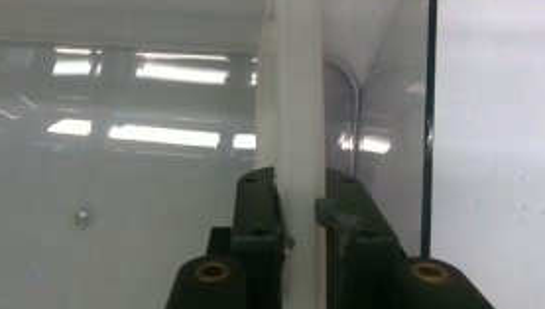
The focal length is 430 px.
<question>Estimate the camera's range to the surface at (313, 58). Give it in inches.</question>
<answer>3.6 in.</answer>
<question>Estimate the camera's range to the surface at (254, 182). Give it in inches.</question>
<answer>4.3 in.</answer>
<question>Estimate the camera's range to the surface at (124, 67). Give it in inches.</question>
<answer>7.8 in.</answer>
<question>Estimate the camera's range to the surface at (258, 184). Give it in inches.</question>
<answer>4.2 in.</answer>
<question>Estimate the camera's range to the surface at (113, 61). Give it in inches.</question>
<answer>7.9 in.</answer>
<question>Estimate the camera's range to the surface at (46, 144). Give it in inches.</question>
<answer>7.5 in.</answer>
